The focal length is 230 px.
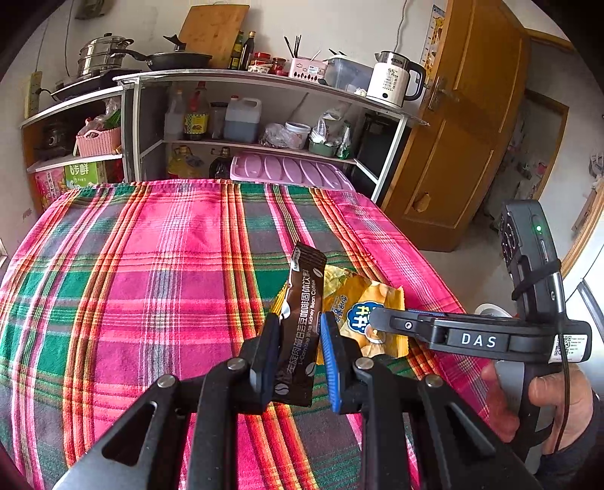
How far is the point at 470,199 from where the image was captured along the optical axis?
1.149m

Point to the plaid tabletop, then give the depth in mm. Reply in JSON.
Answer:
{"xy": [151, 271], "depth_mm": 186}

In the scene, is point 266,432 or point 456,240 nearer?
point 266,432

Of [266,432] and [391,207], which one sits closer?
[266,432]

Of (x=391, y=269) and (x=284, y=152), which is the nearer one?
(x=391, y=269)

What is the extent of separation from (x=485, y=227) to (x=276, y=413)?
11.257ft

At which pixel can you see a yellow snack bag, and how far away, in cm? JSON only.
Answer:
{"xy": [362, 305], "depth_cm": 19.2}

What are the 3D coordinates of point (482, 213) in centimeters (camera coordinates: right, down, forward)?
(245.6, -60.6, 233.5)

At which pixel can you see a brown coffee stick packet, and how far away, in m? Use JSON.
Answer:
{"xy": [302, 320], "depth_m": 0.119}

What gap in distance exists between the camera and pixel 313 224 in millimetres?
303

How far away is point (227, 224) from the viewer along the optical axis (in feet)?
0.876

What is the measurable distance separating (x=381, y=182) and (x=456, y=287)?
0.840m

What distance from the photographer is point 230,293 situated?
0.194 meters

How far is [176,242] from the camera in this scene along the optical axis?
0.223m

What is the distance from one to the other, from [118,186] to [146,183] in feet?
0.170

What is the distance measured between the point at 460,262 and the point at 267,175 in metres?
1.478

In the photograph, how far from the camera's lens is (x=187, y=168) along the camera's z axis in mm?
1013

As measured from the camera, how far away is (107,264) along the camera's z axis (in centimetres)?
17.5

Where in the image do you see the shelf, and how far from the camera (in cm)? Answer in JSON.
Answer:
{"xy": [242, 77], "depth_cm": 56.9}

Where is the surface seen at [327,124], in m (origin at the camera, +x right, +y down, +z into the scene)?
(0.131, -0.614, 0.926)

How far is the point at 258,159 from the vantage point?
3.300 ft
